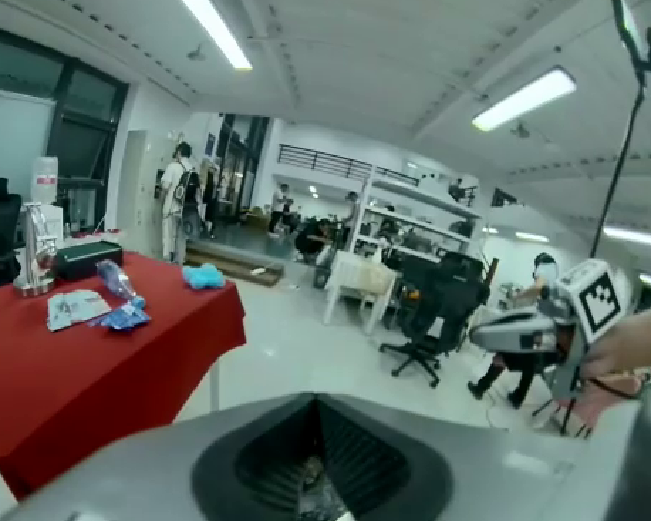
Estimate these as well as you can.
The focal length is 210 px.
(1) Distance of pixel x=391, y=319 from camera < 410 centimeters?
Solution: Yes.
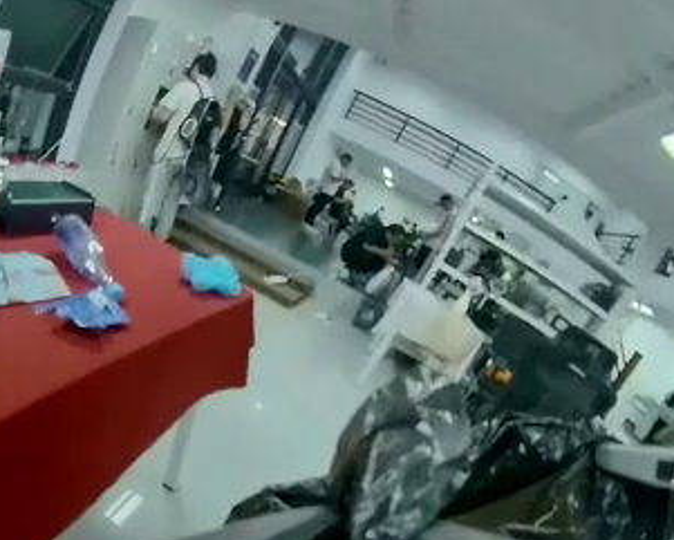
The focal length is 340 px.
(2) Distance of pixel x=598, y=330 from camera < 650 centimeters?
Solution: Yes.
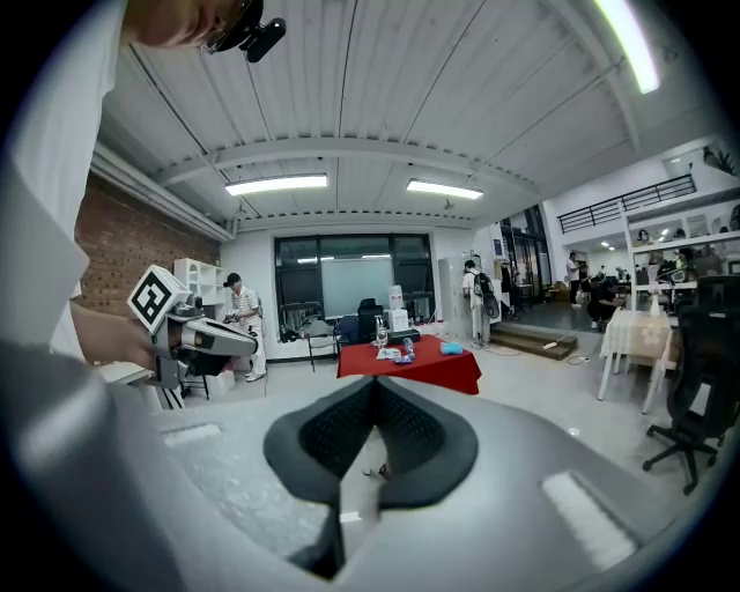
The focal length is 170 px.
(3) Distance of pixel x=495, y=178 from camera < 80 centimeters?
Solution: No.
